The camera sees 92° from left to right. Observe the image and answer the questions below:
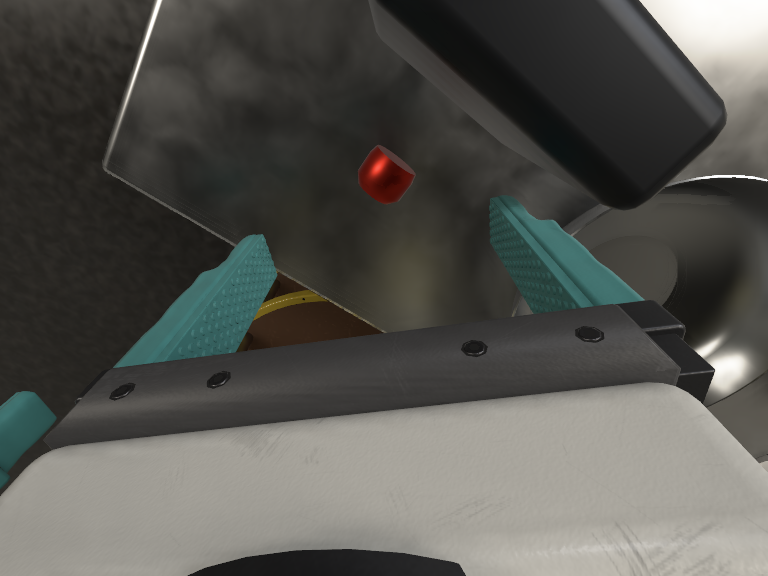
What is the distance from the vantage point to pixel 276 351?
7.8 centimetres

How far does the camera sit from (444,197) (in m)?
0.415

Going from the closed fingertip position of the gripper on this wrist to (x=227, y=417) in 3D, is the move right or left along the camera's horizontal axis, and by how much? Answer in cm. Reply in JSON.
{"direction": "left", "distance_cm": 2.4}

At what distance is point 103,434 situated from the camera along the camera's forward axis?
6.6 centimetres

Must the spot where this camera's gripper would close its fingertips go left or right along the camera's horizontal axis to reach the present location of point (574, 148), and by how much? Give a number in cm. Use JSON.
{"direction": "right", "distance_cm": 7.3}

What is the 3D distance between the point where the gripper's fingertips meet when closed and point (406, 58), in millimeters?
136

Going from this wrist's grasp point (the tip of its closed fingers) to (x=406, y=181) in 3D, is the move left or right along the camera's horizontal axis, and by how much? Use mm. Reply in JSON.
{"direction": "right", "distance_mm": 22}

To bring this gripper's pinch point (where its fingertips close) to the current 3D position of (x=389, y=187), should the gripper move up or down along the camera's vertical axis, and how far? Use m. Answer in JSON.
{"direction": "up", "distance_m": 0.057}

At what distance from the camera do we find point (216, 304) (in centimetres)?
13.1

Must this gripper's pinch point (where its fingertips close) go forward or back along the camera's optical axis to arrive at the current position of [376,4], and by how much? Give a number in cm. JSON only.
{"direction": "back", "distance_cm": 6.0}

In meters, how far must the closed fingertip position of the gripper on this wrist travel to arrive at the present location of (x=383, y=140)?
0.240

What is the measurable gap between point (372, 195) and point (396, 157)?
42 millimetres

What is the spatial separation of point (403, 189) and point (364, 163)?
0.126 ft

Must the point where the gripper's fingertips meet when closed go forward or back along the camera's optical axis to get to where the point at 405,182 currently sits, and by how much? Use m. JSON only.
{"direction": "forward", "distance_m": 0.117}

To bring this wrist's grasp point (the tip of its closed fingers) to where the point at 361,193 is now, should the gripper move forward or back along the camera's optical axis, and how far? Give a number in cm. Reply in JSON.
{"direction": "forward", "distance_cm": 23.0}

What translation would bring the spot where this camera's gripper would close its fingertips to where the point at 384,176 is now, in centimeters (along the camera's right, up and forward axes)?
(0.4, 6.4, 11.0)

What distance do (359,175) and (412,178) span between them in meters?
0.044

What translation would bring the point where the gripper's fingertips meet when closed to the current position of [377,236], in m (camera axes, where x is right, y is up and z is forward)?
(-0.005, 0.037, 0.256)

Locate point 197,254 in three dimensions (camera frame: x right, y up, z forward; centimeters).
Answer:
(-72.0, 12.9, 142.3)

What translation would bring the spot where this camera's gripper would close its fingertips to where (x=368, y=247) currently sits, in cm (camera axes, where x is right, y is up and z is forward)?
(-1.6, 2.4, 26.3)
